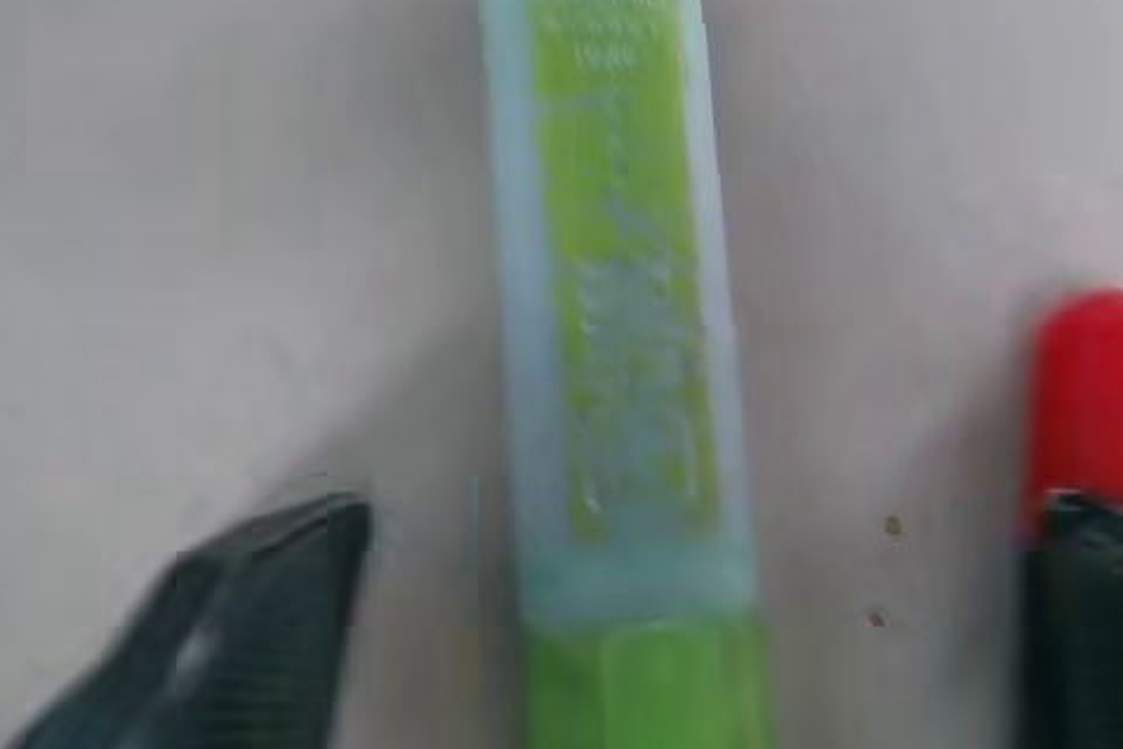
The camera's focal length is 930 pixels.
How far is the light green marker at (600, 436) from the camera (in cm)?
9.7
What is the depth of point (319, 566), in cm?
8.0
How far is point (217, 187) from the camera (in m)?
0.100
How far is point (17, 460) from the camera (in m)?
0.093
